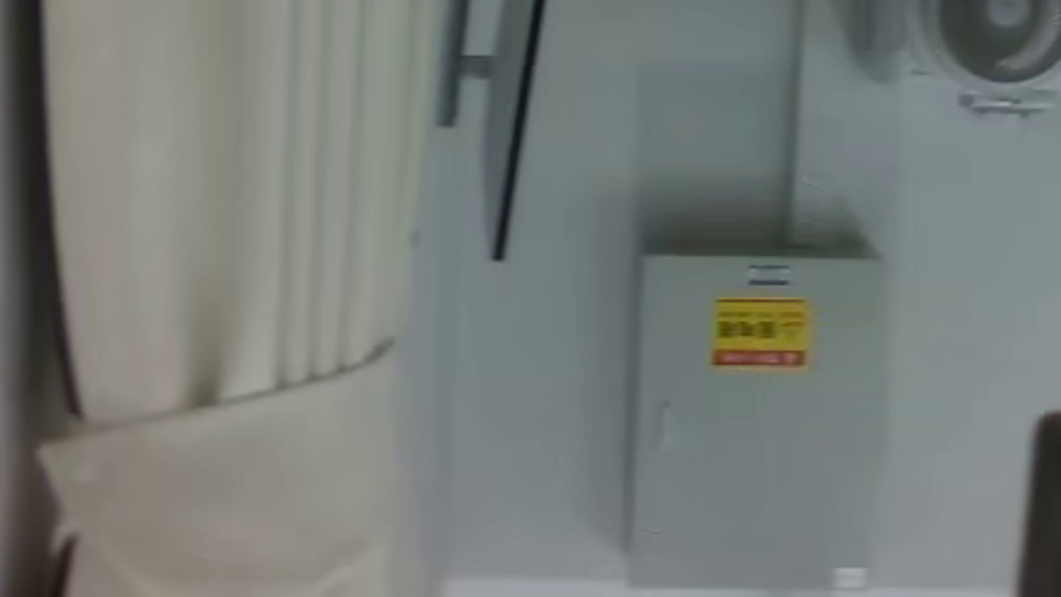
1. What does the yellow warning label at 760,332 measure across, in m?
0.140 metres
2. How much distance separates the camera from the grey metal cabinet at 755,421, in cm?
214.3 centimetres.
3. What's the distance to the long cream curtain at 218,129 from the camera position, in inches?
About 24.4 inches.
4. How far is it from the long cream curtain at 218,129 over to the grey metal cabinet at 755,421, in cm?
That's roughly 161.9 centimetres.
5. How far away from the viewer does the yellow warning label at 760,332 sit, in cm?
Around 212.6 centimetres.
